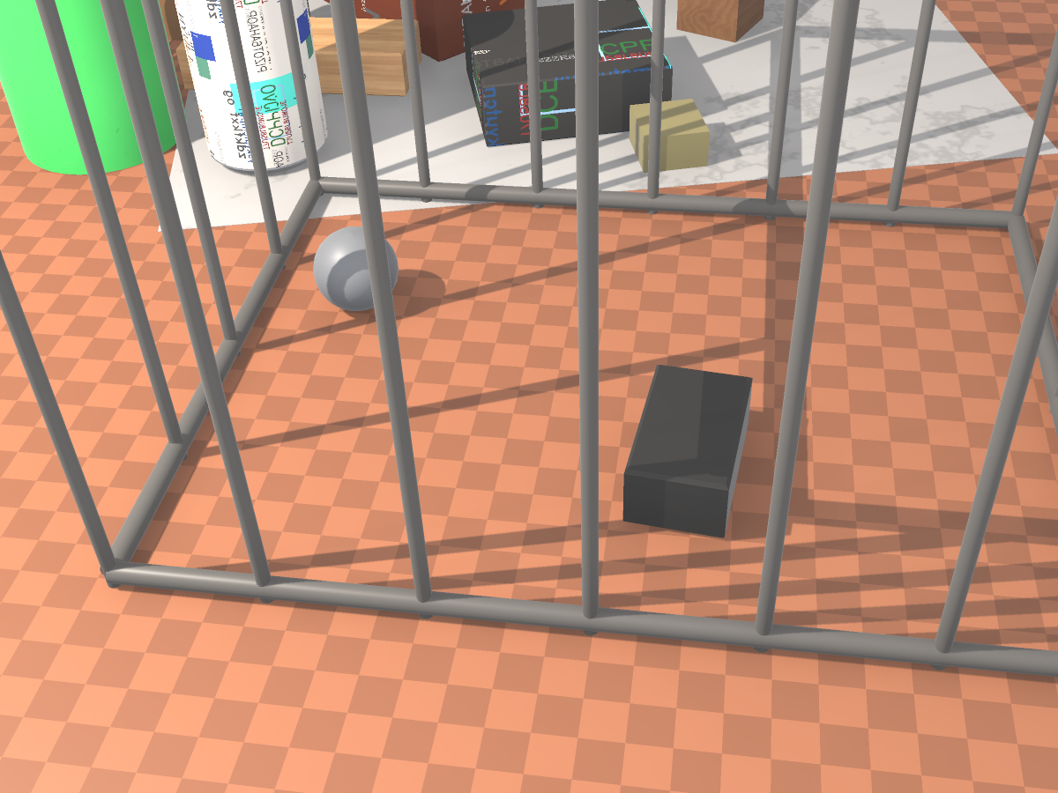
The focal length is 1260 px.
farther from lens, the ball at 348,270 or the surface at 894,624:
The ball at 348,270
farther from lens, the surface at 751,781 or the box at 508,70:
The box at 508,70
farther from lens, the surface at 144,473 or the surface at 1011,386:
The surface at 144,473
farther from lens, the block at 688,451 or the surface at 228,70:
The surface at 228,70
farther from lens, the surface at 816,518 or the surface at 934,26:
The surface at 934,26
